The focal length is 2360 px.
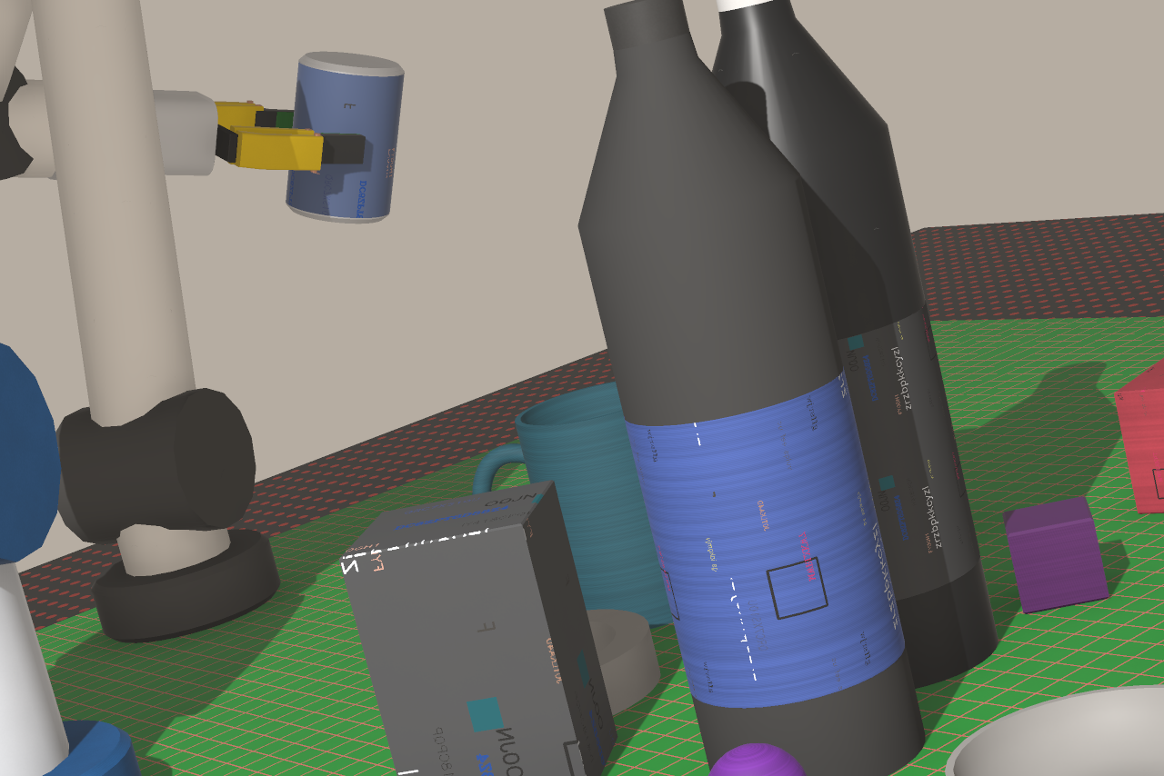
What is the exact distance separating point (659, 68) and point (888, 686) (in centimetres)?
25.5

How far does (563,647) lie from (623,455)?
20.6 cm

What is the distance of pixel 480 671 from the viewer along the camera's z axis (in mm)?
965

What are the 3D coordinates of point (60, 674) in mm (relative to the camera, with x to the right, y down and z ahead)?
(-302, 166, 1366)

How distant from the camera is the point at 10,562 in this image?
3.403 ft

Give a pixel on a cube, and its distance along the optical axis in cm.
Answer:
(1056,555), 105.6 cm

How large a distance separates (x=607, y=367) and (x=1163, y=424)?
5.200 m

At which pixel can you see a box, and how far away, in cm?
[480,638], 96.2 cm

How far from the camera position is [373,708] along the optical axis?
1161 mm

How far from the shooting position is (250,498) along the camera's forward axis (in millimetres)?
1426

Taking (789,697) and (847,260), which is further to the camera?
(847,260)

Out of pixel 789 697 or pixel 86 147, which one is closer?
pixel 789 697

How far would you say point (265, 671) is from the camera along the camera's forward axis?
1.269 metres

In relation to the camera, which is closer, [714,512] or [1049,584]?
[714,512]

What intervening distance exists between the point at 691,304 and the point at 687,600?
0.120m

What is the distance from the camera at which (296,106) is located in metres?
1.649

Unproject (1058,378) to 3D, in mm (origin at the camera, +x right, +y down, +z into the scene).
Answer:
(300, -6, 1491)

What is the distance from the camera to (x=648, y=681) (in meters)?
1.084

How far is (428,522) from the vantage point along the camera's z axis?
38.86 inches
